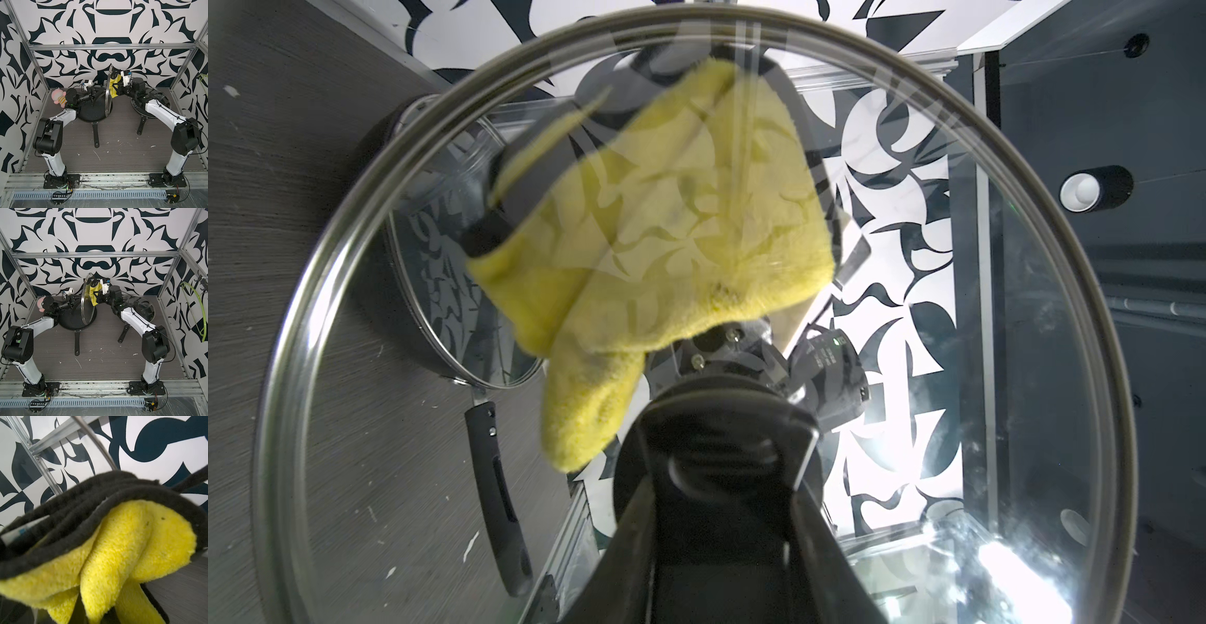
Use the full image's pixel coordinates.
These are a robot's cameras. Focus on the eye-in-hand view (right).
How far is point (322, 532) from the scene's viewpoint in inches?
10.76

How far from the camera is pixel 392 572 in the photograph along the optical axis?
32.6 centimetres

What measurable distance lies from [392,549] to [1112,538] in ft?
1.661

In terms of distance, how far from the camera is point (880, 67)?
119 millimetres

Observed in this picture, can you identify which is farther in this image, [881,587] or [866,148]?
[881,587]

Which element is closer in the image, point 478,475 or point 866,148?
point 478,475

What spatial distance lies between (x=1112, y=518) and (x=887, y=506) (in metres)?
0.895

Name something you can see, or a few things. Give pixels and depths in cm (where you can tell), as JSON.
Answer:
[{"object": "cloth", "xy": [667, 227]}, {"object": "upright pot lid", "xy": [964, 324], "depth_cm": 82.8}]

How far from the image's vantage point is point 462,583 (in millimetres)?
408

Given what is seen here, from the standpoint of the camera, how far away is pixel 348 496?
29.7cm

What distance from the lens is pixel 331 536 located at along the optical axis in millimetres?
280

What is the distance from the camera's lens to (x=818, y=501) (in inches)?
3.60

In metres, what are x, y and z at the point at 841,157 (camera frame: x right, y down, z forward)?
(0.268, -0.287, 0.750)

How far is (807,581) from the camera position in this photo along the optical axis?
2.70 inches

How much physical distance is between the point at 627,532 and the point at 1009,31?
1048mm

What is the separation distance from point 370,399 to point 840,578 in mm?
442

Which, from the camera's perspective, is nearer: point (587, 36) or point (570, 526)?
point (587, 36)

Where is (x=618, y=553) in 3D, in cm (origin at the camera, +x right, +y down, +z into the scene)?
(-1.9, 4.6, 6.8)
